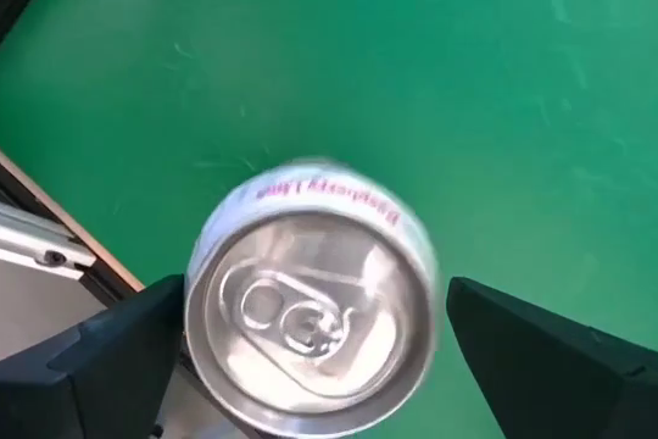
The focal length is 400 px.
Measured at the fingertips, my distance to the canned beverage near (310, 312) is 1.8 cm.
